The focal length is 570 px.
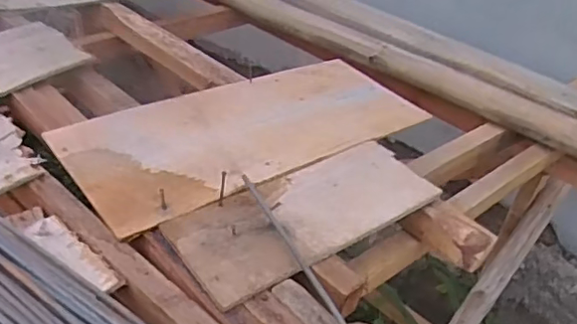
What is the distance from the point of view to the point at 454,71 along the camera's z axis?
1170 millimetres

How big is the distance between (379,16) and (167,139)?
0.808 m

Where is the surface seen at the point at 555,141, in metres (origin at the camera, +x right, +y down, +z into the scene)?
(0.494, -0.038, 1.057)

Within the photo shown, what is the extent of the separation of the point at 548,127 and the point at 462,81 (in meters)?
0.191

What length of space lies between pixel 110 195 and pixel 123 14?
0.639 metres

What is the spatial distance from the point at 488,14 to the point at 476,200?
0.977 meters

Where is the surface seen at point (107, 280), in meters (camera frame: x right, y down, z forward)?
(-0.198, 0.130, 0.627)

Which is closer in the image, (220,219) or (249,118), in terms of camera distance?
(220,219)

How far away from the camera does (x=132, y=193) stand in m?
0.745

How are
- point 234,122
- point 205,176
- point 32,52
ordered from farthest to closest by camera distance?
1. point 32,52
2. point 234,122
3. point 205,176

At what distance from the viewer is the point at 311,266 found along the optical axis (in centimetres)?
66.9

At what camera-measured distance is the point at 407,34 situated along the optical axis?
4.434 feet

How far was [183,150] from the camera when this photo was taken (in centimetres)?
82.0

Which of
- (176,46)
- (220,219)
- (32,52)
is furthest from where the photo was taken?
(176,46)

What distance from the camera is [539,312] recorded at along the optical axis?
1615 mm

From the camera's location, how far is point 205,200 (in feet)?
2.435

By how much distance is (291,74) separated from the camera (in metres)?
1.084

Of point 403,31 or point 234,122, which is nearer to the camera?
point 234,122

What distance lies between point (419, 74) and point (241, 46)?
127.0cm

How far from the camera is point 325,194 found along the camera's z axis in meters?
0.771

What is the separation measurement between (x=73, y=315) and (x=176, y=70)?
0.669 meters

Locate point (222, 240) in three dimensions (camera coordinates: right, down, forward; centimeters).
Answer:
(-7.9, 9.3, 68.3)
